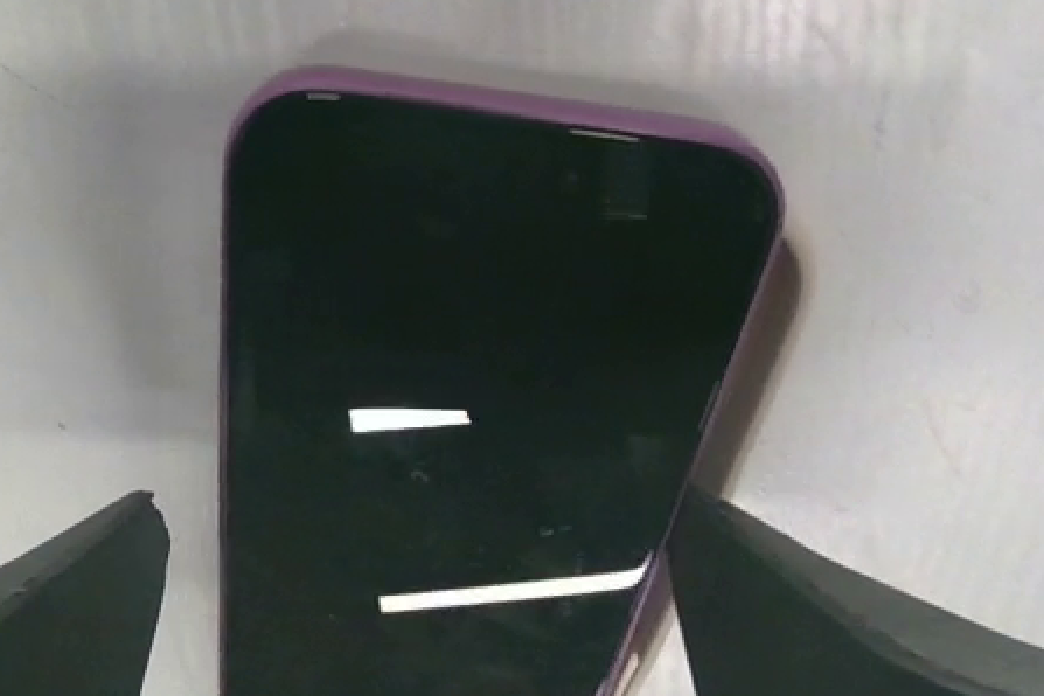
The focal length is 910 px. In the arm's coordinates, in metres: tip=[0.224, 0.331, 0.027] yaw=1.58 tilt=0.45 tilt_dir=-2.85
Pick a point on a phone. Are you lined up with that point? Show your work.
Phone: pixel (493, 290)
Where the gripper would land: (416, 509)
Error right in the picture ≈ 0.012 m
Error up in the picture ≈ 0.040 m
Picture right, in the arm's axes = (cos(yaw), sin(yaw)) = (cos(1.58), sin(1.58)) = (-0.009, 1.000)
Picture up, in the arm's axes = (-sin(yaw), cos(yaw)) = (-1.000, -0.009)
Move = error right · picture right + error up · picture up = 0.012 · (-0.009, 1.000) + 0.040 · (-1.000, -0.009) = (-0.040, 0.012) m
Goal = tip + move = (0.224, 0.331) + (-0.040, 0.012) = (0.184, 0.343) m
Length of the move = √((-0.040)² + 0.012²) = 0.042 m
Lined up (within 0.02 m)? 0.042 ≥ 0.02, so no
